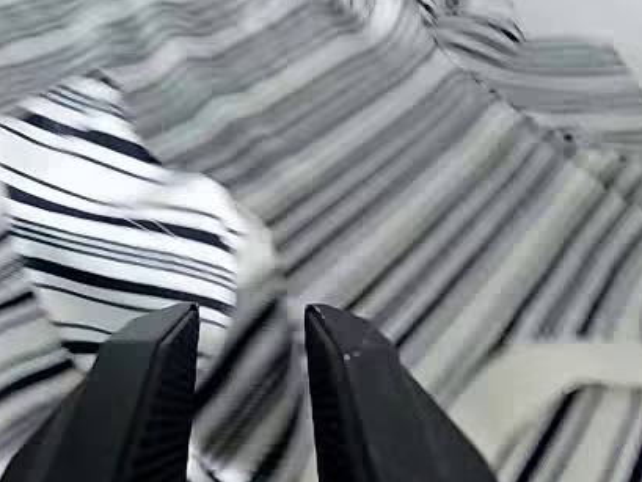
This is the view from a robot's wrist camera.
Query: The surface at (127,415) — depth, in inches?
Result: approx. 2.3 in
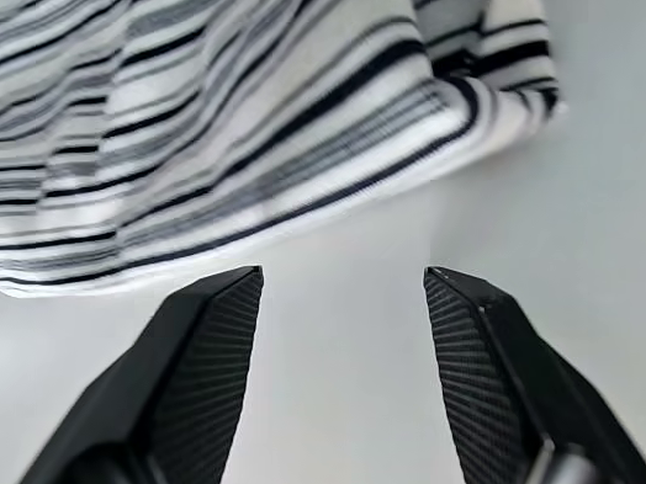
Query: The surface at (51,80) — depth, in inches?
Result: approx. 8.5 in
